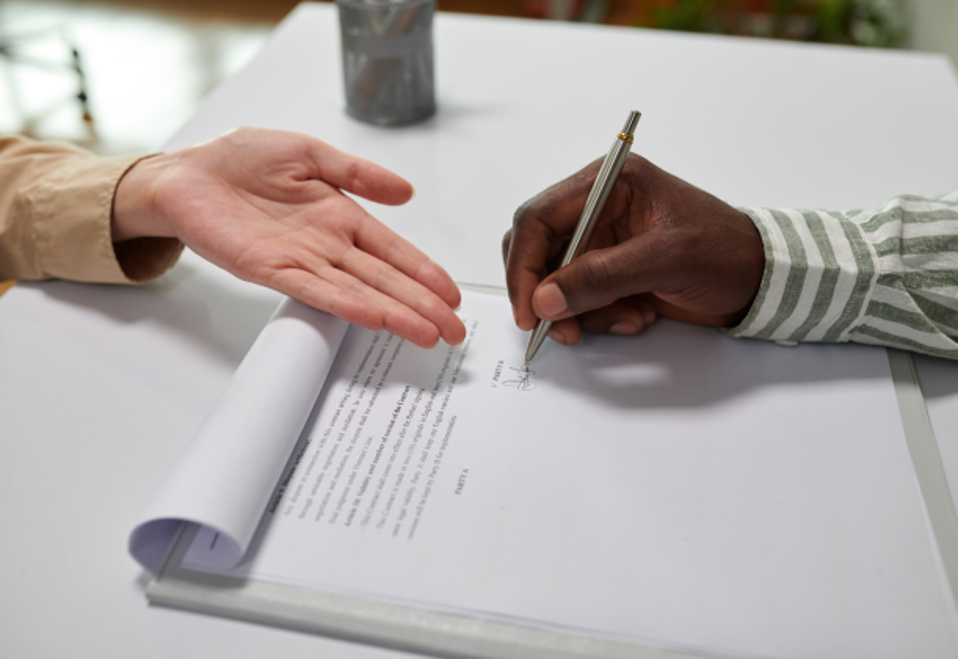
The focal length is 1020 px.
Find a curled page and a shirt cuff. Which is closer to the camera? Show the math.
Curled page: at (245, 438), depth ≈ 43.4 cm
Shirt cuff: at (809, 276), depth ≈ 50.8 cm
Compare the depths: 43.4 < 50.8
Answer: curled page
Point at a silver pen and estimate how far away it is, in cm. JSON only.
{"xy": [588, 217], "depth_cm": 49.9}
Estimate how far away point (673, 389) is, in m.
0.492
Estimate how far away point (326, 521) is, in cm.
42.9
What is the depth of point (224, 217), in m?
0.542
